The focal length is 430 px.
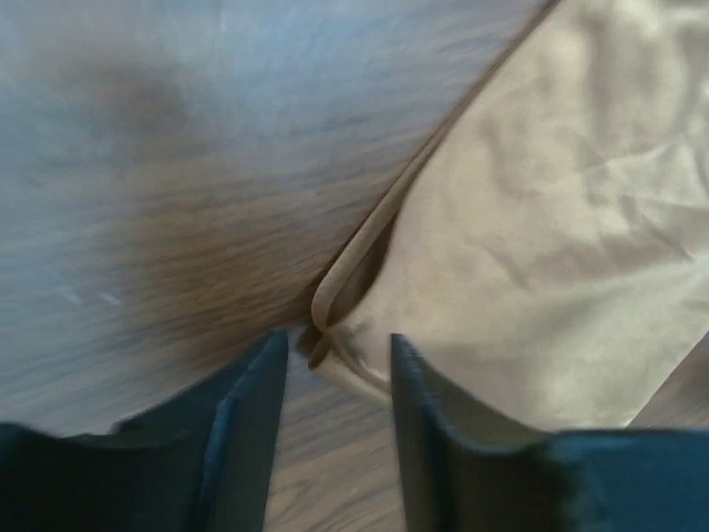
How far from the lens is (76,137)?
0.395 ft

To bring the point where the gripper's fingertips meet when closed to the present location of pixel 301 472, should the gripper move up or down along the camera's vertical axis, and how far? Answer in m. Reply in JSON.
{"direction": "down", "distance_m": 0.068}

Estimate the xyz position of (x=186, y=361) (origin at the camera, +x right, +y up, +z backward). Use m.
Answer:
(-0.063, -0.033, -0.155)

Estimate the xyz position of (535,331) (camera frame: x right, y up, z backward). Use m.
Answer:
(0.094, -0.034, -0.232)

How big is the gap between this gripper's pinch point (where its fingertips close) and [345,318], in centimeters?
3.0

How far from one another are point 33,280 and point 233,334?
6.3cm

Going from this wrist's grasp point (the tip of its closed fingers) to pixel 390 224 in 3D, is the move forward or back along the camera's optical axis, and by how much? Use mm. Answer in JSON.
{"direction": "forward", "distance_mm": 24}

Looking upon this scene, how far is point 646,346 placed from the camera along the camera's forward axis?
286 millimetres

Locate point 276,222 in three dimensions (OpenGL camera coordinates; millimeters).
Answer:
(-30, 17, -152)

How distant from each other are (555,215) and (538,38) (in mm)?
80

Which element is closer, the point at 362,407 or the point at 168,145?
the point at 168,145

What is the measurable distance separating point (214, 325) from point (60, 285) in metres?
0.049

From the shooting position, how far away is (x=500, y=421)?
0.075 m

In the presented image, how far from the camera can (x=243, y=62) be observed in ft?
0.431

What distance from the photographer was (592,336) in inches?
10.02

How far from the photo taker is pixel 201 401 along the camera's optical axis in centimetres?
8.5

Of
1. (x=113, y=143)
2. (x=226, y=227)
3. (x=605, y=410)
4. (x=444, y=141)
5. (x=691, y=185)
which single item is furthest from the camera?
(x=605, y=410)

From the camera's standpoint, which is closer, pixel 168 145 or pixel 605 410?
pixel 168 145

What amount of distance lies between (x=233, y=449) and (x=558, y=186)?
18.6cm

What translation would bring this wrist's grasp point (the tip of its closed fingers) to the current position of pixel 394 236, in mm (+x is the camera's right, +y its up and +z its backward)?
(22, 38, -27)

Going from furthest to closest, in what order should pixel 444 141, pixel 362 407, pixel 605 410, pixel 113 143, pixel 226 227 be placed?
pixel 605 410
pixel 362 407
pixel 444 141
pixel 226 227
pixel 113 143

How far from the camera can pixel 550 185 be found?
20.1 centimetres

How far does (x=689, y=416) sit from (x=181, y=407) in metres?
0.422

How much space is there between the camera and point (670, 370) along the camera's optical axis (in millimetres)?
310

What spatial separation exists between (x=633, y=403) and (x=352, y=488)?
0.216 meters

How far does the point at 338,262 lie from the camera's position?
16.8 centimetres

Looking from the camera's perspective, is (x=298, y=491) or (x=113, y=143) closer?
(x=113, y=143)
